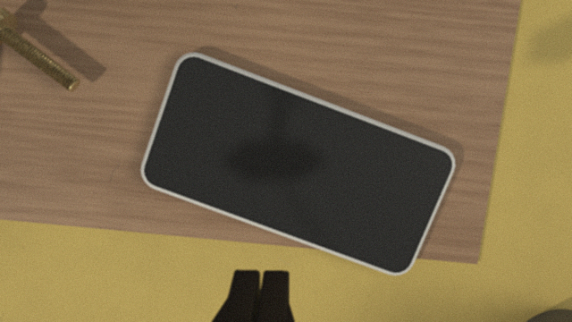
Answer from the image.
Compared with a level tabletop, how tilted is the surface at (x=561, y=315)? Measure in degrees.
~81°
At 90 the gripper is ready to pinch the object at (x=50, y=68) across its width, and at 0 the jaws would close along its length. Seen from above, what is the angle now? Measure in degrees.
~37°
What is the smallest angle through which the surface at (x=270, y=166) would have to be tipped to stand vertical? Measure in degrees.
~90°
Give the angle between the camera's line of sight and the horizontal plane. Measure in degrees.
~81°
